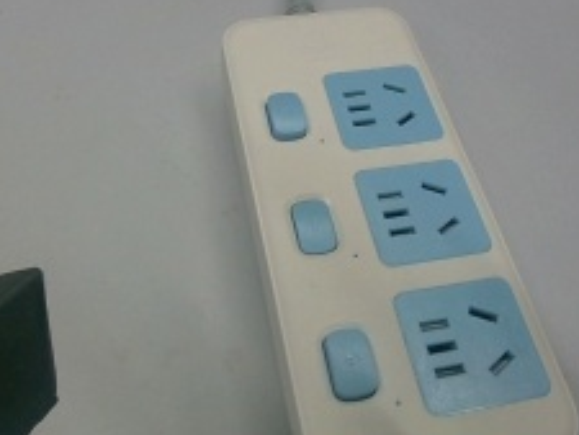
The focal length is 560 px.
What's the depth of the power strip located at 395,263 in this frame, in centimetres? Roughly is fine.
The power strip located at 395,263 sits about 16 cm away.

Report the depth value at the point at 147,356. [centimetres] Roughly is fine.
Close to 17 cm.

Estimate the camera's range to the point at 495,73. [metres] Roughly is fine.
0.24 m from the camera.

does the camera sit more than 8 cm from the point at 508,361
Yes

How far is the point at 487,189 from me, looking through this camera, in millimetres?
Around 211 mm.

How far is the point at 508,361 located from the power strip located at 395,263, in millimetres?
I get 39 mm.

